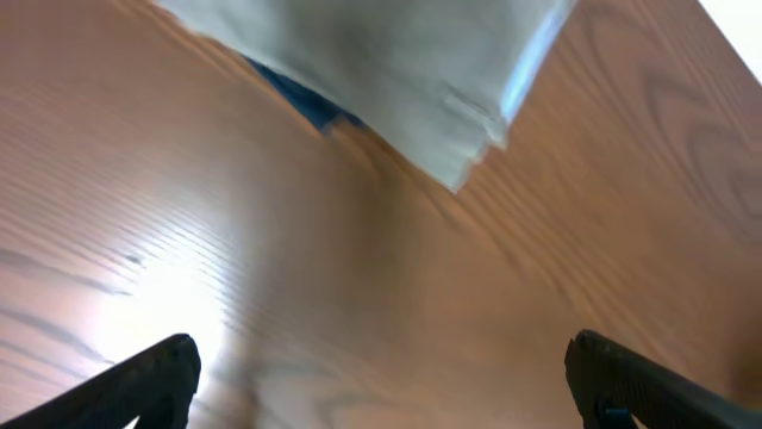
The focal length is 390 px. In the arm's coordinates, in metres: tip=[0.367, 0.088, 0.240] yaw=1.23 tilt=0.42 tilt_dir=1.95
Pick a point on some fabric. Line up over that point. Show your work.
Fabric: at (413, 61)
Going straight down, the gripper lands at: (287, 202)
Gap right in the image ≈ 0.084 m
Gap up in the image ≈ 0.108 m
Image right, in the arm's axes = (cos(yaw), sin(yaw)) = (cos(1.23), sin(1.23)) = (0.334, 0.942)
Image up, in the arm's axes = (-sin(yaw), cos(yaw)) = (-0.942, 0.334)
Move = gap right × image right + gap up × image up = 0.084 × (0.334, 0.942) + 0.108 × (-0.942, 0.334) = (-0.074, 0.115) m
New position = tip + move = (0.367, 0.088) + (-0.074, 0.115) = (0.293, 0.203) m
Length of the move = √((-0.074)² + 0.115²) = 0.137 m
Lined up before the move (within 0.02 m)? 0.137 ≥ 0.02, so no
